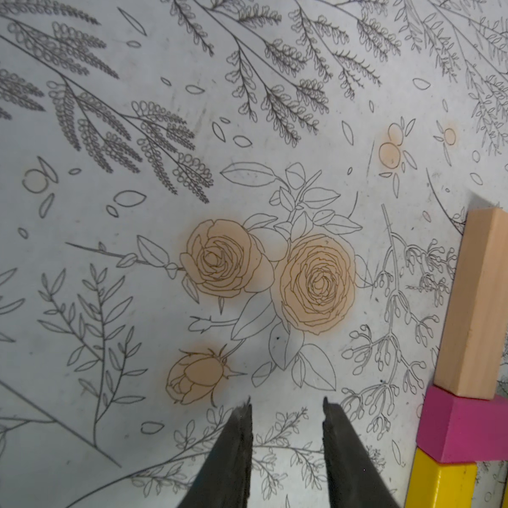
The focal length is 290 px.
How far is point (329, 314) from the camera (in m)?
0.12
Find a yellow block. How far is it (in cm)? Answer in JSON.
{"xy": [440, 487], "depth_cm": 13.4}
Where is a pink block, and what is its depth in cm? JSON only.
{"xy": [468, 429], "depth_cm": 13.8}
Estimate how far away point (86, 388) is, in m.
0.09
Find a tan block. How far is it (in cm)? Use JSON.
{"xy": [488, 263], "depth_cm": 14.0}
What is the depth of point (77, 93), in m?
0.08
